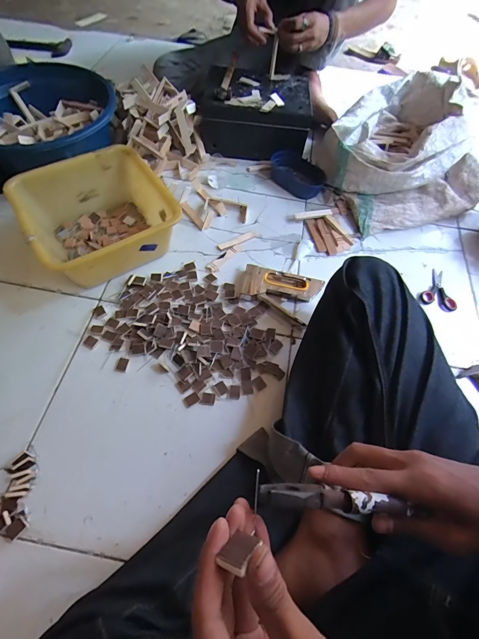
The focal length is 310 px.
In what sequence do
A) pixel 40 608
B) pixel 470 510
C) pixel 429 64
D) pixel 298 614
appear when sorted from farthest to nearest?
pixel 429 64 → pixel 40 608 → pixel 470 510 → pixel 298 614

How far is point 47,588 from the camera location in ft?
1.339

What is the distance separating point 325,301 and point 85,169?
1.914 ft

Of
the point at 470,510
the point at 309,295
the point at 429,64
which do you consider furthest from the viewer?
the point at 429,64

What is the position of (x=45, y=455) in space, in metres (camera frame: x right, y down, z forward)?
(-0.299, 0.210, 0.473)

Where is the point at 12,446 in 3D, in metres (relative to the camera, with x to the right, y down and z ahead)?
(-0.367, 0.205, 0.497)

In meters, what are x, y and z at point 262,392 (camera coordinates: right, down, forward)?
(0.041, 0.132, 0.555)

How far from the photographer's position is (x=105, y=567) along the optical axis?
42.3 cm

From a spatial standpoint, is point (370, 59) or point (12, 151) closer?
point (12, 151)

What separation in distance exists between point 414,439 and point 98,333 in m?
0.545

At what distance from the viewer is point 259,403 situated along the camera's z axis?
1.787 ft

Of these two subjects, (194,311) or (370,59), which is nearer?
(194,311)

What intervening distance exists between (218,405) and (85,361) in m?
0.254

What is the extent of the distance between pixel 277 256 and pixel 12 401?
59.0cm

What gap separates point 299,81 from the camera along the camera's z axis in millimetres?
834

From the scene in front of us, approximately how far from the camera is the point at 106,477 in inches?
18.58

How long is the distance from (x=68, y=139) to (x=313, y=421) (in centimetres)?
80.2

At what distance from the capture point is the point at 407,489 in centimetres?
24.7

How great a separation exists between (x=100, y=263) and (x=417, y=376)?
22.09 inches

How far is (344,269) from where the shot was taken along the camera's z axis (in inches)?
19.27

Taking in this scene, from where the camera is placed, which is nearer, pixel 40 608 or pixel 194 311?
pixel 40 608

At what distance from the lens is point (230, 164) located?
2.760 feet

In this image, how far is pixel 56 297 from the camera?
616 millimetres
